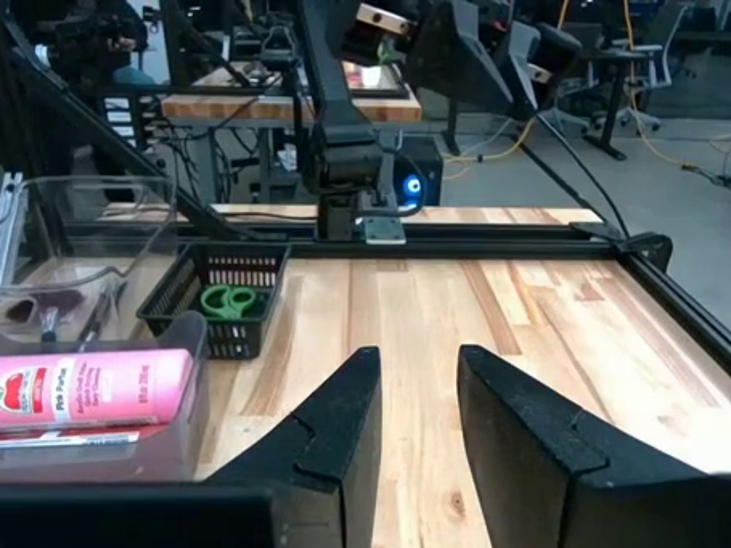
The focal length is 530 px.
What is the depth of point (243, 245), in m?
0.584
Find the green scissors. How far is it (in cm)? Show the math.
Pixel: (227, 299)
Opposite edges: (201, 302), (253, 302)
Size in the image = 253 - 201 = 52 px
Actual size ≈ 5.6 cm
Distance from the camera = focal length * actual size / size in the image = 530 * 5.6 / 52 = 57.1 cm
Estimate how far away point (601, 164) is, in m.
4.186
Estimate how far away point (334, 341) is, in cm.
51.4
